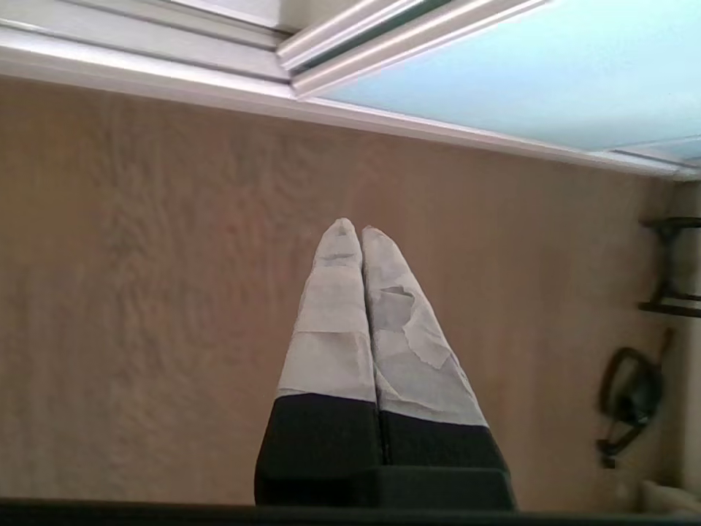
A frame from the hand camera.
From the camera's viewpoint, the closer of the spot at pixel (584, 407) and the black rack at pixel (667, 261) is the spot at pixel (584, 407).
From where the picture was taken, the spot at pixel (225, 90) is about 63.3 centimetres away.
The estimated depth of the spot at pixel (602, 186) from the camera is 143.4 centimetres.
